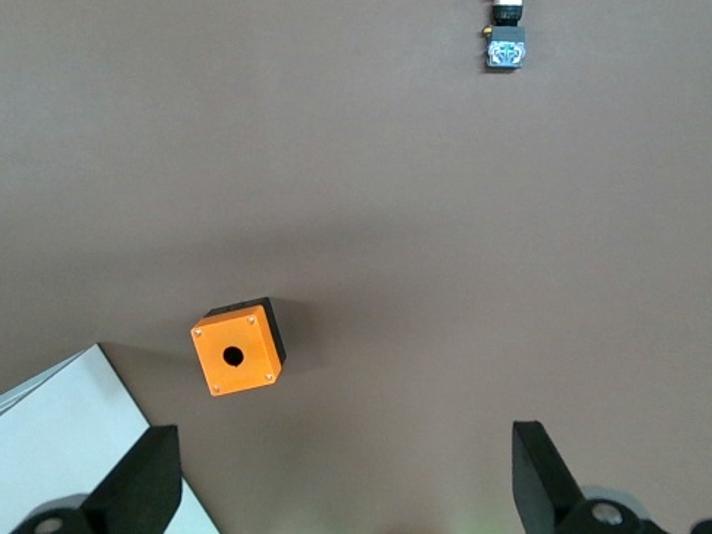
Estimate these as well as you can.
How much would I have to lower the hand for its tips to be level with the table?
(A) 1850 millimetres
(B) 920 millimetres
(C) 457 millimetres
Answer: C
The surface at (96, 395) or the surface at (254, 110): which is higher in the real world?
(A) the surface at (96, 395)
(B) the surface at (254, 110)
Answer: A
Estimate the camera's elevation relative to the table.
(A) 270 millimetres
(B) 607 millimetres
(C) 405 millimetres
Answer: B
